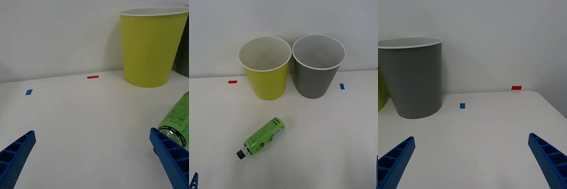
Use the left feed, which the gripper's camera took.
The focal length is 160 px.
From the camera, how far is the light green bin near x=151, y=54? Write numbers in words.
Forty-five centimetres.

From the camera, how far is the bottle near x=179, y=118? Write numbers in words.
Thirty-one centimetres.

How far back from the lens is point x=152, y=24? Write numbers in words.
Thirty-nine centimetres.

